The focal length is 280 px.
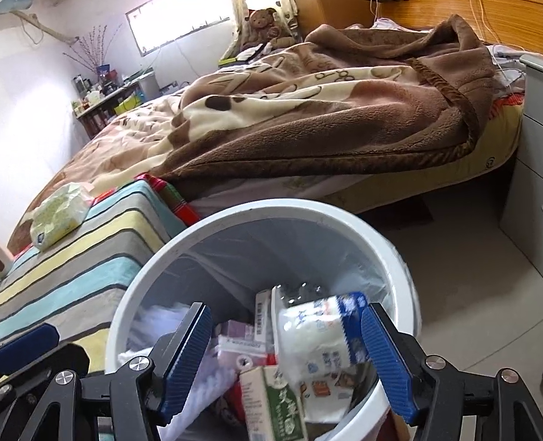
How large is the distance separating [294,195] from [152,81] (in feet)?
7.982

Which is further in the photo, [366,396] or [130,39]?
[130,39]

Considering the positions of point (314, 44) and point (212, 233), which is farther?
point (314, 44)

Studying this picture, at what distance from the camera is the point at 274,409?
0.491 ft

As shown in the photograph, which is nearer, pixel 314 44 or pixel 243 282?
pixel 243 282

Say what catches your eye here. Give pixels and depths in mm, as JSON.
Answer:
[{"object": "pale tiled floor", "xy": [470, 265], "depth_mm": 657}, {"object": "yogurt cup", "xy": [321, 337], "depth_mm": 147}, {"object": "teddy bear", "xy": [261, 22], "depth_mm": 1982}]

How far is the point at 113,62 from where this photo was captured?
206.9cm

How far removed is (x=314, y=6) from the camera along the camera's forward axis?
1.535 m

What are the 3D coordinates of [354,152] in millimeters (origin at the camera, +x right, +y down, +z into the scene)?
(150, -126, 479)

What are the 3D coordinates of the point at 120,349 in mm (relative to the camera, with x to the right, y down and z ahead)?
(-128, 105, 188)

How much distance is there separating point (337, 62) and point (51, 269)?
1.002 metres

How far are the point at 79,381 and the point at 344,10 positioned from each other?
2.101 m

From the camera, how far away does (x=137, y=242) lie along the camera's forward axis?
32.9cm

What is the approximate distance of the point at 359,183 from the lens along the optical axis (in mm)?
496

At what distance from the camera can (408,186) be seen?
1.764 ft

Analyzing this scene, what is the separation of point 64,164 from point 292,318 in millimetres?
2341

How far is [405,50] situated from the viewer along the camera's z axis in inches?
26.14

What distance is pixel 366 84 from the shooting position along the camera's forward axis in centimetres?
59.8
